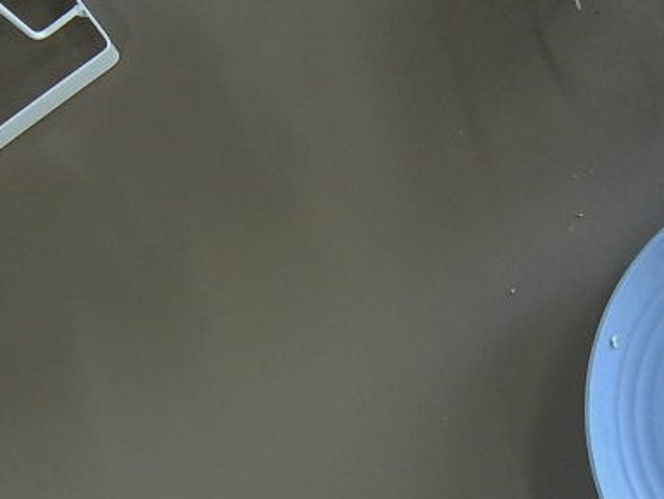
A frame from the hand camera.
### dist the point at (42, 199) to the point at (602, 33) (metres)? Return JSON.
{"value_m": 0.283}

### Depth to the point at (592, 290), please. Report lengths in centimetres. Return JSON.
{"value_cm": 37.3}

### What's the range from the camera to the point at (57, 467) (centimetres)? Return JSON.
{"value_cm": 36.6}

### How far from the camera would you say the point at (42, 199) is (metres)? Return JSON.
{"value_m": 0.390}

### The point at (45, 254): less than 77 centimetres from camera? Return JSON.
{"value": true}

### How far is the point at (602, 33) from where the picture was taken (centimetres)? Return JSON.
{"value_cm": 39.7}

